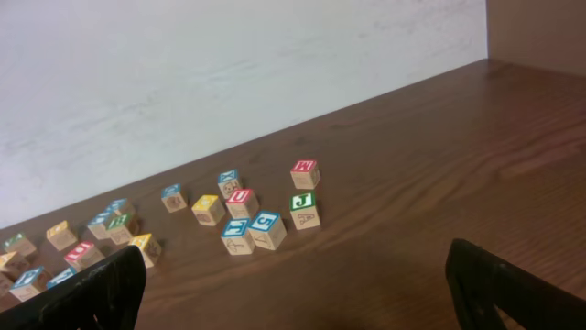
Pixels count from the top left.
Tell me the sideways distance I'd have to cover to line up with the green block seen at (302, 202). Use cm.
right 1.3 cm

Tell me how much farther the gripper must advance to line up with the green block seen at (302, 202). Use cm.
approx. 23.1 cm

